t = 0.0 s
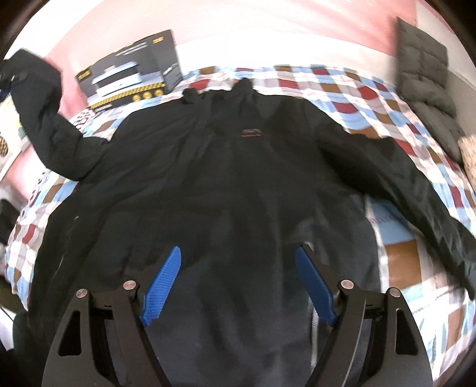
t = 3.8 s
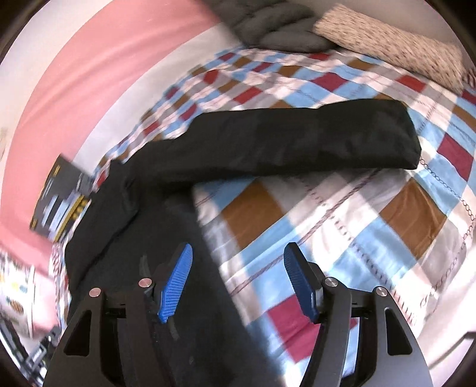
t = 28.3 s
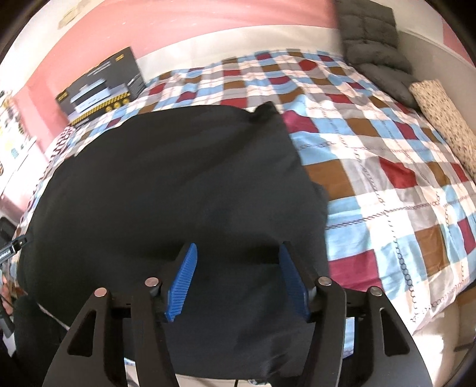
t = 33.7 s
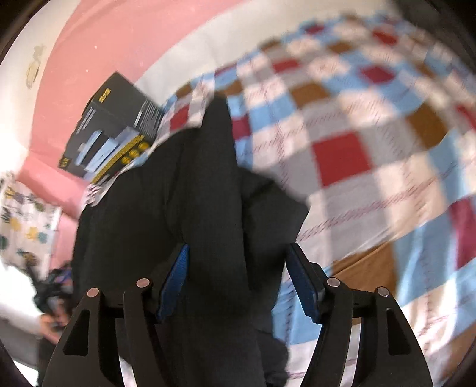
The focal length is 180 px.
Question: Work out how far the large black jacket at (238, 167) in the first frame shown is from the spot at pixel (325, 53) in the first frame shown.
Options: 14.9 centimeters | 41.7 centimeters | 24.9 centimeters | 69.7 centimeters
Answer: 69.7 centimeters

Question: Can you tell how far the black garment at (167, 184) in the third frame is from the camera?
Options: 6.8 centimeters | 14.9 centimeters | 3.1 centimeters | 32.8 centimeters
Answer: 14.9 centimeters

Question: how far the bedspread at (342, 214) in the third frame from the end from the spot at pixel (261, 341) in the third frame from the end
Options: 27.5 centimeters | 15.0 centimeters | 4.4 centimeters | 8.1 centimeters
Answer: 15.0 centimeters

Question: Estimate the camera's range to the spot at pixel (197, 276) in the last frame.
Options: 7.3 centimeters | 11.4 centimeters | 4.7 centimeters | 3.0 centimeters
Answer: 11.4 centimeters

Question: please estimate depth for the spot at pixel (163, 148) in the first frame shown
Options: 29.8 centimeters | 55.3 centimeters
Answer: 29.8 centimeters

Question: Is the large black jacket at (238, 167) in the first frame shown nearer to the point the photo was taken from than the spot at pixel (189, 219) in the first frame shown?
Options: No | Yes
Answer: No

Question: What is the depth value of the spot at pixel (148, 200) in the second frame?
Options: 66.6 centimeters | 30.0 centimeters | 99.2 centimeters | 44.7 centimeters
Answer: 30.0 centimeters

